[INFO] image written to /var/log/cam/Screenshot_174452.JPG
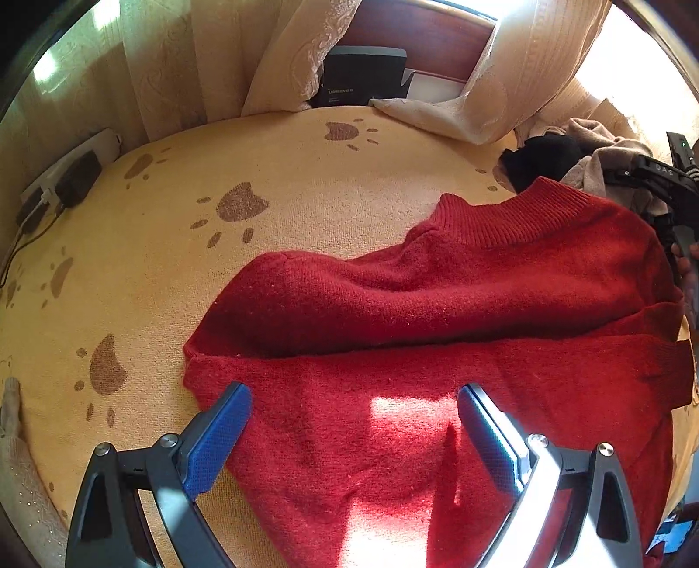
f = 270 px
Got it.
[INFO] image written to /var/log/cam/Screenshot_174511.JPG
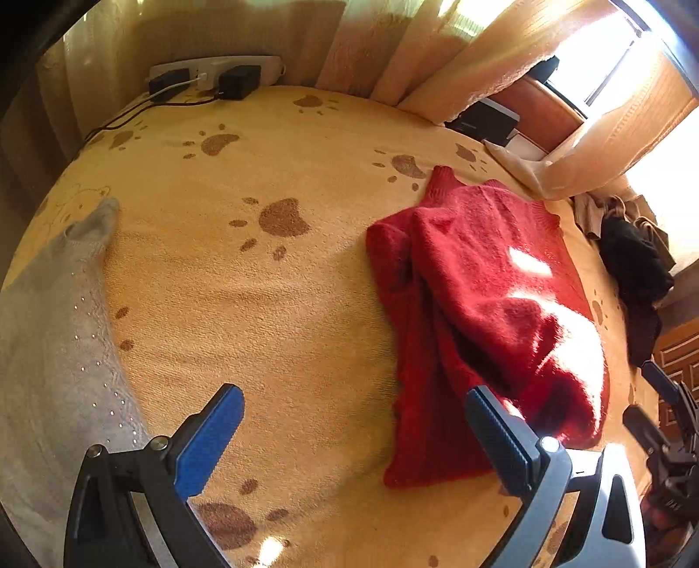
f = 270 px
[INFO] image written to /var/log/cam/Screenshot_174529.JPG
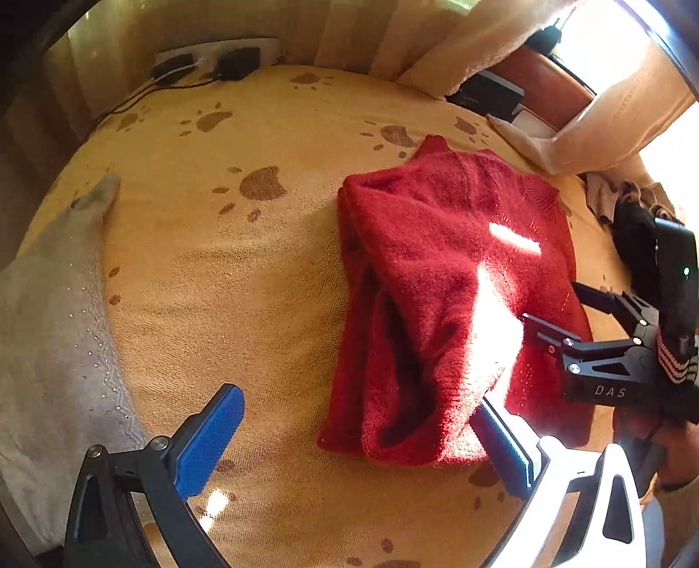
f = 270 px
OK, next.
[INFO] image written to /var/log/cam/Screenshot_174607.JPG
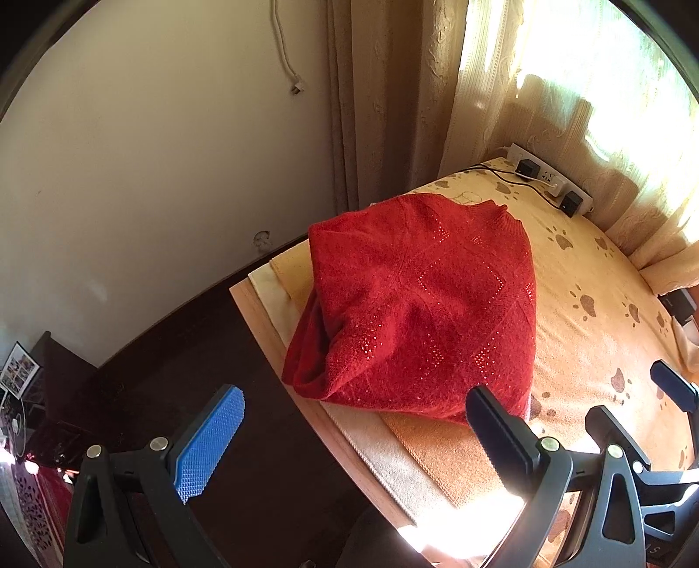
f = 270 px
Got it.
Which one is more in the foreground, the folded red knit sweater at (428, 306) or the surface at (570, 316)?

The folded red knit sweater at (428, 306).

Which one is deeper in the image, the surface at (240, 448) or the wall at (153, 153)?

The surface at (240, 448).

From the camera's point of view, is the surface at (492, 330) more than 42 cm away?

No.

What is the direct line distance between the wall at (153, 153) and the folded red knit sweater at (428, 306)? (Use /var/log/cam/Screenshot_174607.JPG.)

~85.9 cm.

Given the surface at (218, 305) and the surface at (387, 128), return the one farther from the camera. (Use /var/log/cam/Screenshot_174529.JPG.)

The surface at (387, 128).

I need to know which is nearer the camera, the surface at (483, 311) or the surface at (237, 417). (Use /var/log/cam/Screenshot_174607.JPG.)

The surface at (237, 417).

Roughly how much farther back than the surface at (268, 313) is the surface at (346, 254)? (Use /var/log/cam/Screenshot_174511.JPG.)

~3.2 cm.

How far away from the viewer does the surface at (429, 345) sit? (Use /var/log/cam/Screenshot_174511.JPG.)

~15.3 cm.

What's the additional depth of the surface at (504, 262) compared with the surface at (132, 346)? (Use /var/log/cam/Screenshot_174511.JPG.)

~4.4 cm.

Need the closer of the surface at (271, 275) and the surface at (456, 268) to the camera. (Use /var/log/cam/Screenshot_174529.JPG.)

The surface at (456, 268).

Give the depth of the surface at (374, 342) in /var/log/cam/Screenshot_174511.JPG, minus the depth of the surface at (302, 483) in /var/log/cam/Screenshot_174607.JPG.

-59.5 cm.

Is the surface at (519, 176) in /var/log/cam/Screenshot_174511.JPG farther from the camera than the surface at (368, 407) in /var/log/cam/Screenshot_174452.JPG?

Yes.

